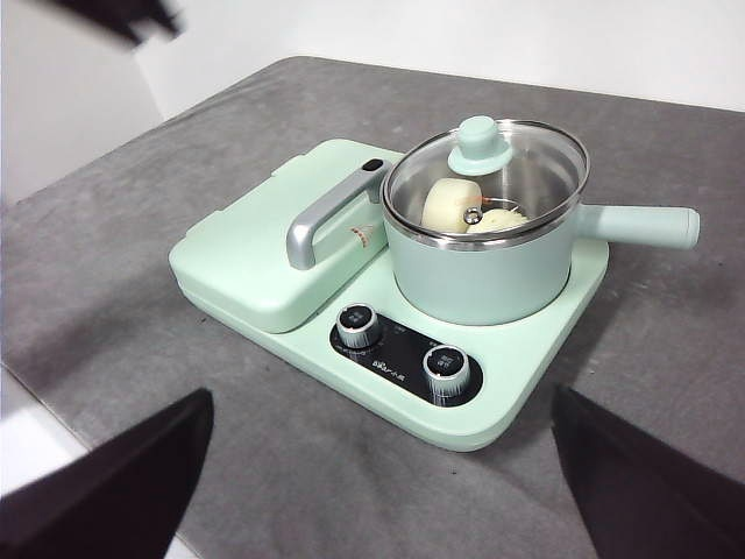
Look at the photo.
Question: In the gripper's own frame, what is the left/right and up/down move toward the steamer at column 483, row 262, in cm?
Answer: 7.2 cm right, 5.2 cm down

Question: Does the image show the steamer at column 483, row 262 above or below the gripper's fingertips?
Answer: above

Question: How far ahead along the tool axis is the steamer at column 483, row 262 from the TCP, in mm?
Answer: 246 mm

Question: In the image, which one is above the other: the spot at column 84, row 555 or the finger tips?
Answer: the finger tips

